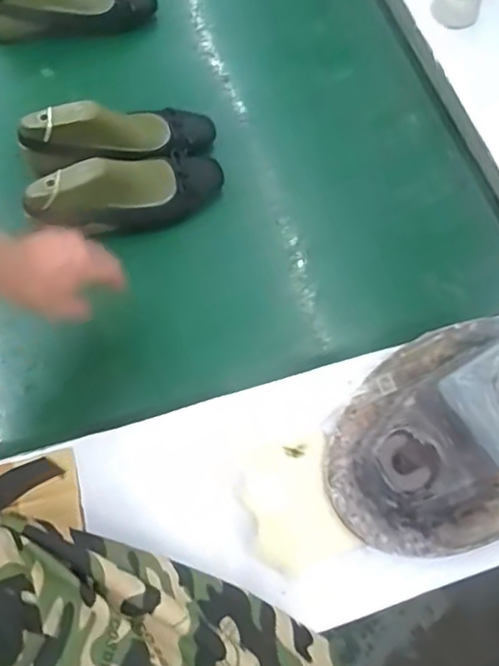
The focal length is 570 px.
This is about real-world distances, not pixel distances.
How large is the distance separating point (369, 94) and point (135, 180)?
42.4cm

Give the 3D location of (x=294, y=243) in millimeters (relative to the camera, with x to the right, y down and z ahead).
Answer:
(61, -120, 759)

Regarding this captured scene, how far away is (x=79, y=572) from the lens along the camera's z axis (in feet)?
1.43

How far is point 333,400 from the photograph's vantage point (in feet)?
2.07

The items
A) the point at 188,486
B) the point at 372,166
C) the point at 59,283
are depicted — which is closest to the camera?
the point at 59,283

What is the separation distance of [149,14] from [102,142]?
0.29 m

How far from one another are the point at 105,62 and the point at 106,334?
0.44 meters

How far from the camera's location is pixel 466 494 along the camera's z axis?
0.60m

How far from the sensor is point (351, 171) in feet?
2.73

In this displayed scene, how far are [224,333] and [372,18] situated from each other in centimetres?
61.5

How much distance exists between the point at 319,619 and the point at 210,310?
0.35m

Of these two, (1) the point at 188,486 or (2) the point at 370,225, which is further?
(2) the point at 370,225

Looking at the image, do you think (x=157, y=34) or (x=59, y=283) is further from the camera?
(x=157, y=34)

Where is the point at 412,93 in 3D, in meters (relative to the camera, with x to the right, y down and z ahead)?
(0.258, -0.378, 0.889)

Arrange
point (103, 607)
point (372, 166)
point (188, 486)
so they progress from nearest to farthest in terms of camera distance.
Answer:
point (103, 607)
point (188, 486)
point (372, 166)

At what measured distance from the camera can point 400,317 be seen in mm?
736

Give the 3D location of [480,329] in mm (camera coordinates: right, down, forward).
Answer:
(265, -4, 658)

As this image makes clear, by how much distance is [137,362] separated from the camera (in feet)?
2.24

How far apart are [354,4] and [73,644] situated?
0.97 metres

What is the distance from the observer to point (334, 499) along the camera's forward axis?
0.58 metres

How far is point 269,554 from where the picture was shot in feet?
1.92

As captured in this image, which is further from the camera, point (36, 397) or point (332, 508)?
point (36, 397)

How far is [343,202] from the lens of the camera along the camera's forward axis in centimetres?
80.2
